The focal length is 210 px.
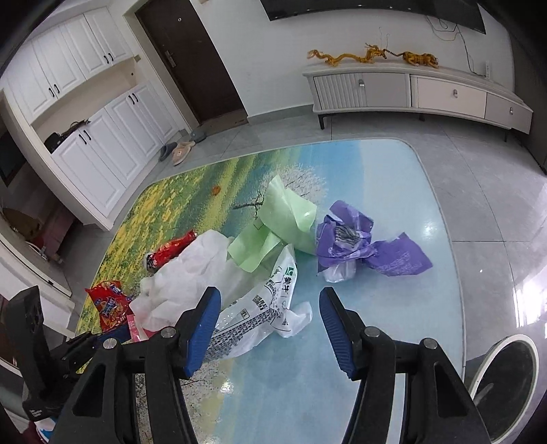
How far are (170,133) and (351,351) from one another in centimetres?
272.7

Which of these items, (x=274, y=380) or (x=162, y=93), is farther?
(x=162, y=93)

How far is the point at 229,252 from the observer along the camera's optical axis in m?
0.20

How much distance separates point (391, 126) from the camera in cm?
104.8

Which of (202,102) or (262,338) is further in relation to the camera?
(202,102)

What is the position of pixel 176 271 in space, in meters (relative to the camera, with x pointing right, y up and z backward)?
(-0.094, -0.034, -0.196)

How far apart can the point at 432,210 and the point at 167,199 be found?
0.43 meters

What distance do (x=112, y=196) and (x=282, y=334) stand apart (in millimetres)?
2076

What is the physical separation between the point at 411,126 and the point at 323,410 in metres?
1.51

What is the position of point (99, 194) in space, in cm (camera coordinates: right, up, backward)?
(-153.3, 39.0, -139.7)

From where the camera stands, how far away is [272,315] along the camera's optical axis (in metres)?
0.15

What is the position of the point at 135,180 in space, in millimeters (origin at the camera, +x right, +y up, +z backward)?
(-1370, 589, -1769)

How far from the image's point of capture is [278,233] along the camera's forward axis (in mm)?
186

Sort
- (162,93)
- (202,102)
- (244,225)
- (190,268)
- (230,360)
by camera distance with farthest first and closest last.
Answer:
(202,102), (162,93), (244,225), (190,268), (230,360)

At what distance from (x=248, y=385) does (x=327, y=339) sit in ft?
0.25

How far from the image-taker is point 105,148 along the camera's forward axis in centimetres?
137.5

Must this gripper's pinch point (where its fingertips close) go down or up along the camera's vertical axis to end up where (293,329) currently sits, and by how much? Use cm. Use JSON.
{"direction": "down", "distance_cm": 3.4}

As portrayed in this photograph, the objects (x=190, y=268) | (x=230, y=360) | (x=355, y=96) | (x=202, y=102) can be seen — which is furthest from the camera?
(x=202, y=102)

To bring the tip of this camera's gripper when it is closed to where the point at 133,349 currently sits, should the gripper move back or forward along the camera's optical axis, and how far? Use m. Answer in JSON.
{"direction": "back", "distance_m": 0.063}

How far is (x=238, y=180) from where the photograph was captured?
317 mm

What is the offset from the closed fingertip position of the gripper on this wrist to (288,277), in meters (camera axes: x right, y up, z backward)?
(0.013, 0.006, -0.030)

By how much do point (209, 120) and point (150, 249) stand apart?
2543mm

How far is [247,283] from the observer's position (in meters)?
0.20

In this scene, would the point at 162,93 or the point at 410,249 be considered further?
the point at 162,93

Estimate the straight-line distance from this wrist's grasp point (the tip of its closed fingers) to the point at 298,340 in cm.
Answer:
5.9

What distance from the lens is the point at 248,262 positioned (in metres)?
0.20

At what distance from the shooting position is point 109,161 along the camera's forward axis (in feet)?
4.74
